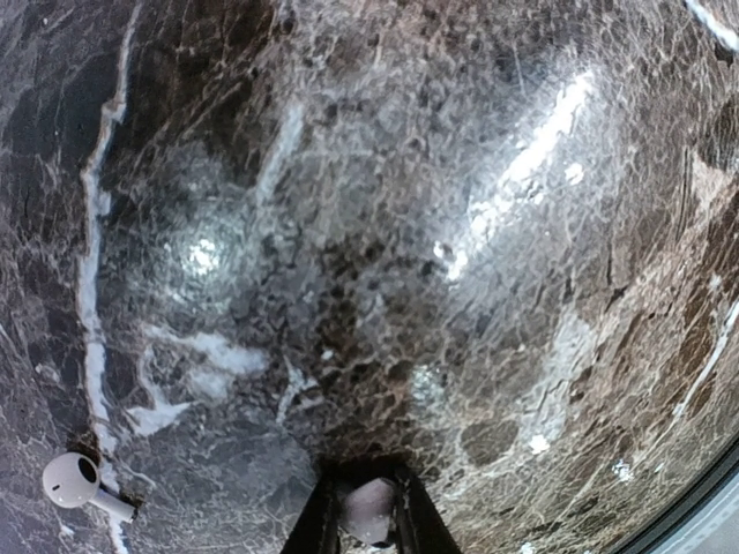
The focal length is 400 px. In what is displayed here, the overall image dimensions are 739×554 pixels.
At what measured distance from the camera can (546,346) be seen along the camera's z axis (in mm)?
81

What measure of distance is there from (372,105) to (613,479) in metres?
0.14

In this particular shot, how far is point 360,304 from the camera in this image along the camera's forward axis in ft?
0.24

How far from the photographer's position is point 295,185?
0.211 feet

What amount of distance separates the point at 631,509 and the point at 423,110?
170 millimetres

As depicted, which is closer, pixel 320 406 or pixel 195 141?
pixel 195 141

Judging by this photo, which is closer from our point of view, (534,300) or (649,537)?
(534,300)

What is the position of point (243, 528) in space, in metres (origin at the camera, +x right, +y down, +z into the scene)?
(-0.035, 0.075, 0.100)

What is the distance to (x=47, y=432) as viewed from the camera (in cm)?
8.3

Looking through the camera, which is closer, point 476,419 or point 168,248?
point 168,248

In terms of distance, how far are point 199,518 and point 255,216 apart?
94mm

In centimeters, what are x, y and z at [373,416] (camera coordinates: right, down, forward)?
(0.3, 3.0, 8.4)

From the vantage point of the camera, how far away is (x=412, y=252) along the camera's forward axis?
2.76 inches

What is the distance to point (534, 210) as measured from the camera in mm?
68

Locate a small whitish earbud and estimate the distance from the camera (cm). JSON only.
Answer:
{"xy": [370, 514], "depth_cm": 8.0}

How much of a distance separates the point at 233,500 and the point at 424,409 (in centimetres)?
6.0

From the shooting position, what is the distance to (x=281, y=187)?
0.06 meters

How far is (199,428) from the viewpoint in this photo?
0.08 metres
